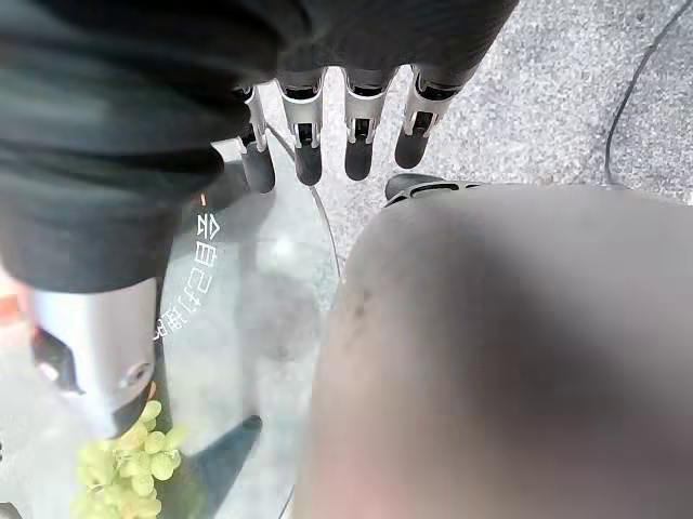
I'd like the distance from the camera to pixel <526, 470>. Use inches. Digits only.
2.6
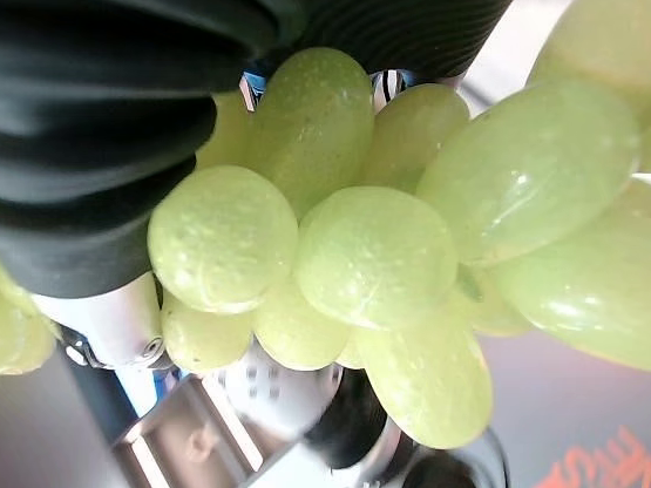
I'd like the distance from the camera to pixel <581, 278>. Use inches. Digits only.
2.4
